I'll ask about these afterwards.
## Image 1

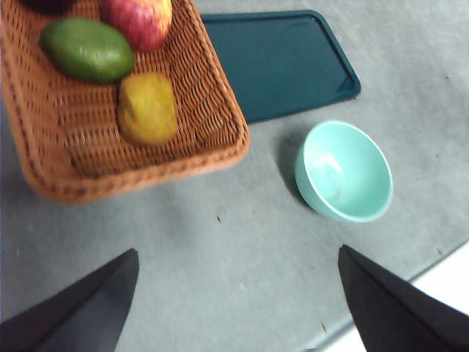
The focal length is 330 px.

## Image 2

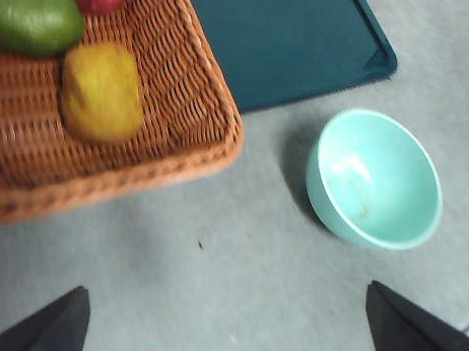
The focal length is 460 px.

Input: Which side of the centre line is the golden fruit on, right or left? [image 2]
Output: left
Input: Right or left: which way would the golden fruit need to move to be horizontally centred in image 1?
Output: right
